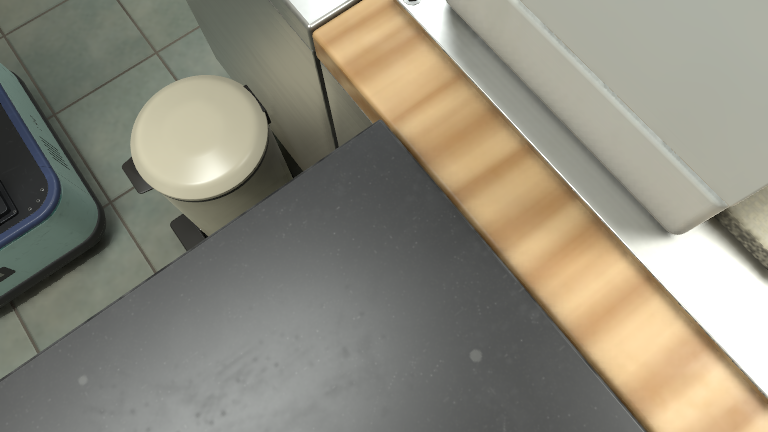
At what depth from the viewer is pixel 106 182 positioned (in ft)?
4.609

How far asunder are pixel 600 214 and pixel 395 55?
0.224 m

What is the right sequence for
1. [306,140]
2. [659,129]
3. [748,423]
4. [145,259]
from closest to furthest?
[659,129]
[748,423]
[306,140]
[145,259]

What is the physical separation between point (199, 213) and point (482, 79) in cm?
74.4

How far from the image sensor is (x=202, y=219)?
1.129 m

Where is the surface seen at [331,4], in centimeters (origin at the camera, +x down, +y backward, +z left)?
(-19.7, -53.5, 4.9)

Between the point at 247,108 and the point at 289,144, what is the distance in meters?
0.155

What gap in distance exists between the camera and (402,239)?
430mm

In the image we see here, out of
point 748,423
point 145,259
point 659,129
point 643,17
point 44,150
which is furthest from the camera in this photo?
point 145,259

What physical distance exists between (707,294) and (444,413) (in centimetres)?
22.1

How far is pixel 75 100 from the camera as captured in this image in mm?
1480

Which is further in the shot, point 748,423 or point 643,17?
point 748,423

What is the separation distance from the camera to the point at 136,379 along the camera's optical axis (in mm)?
402

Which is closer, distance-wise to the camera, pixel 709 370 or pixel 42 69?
pixel 709 370

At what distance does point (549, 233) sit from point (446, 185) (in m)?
0.091

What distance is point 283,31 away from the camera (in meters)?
0.616

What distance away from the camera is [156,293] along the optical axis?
1.382 ft

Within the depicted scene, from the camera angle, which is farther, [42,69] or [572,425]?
[42,69]

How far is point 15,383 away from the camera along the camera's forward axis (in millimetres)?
403

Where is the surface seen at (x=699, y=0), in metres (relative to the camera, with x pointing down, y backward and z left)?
(-0.111, -0.296, -0.162)

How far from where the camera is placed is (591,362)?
16.95 inches

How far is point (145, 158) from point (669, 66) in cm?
89.3

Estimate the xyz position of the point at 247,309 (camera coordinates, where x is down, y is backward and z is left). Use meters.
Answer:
(0.068, -0.416, 0.099)
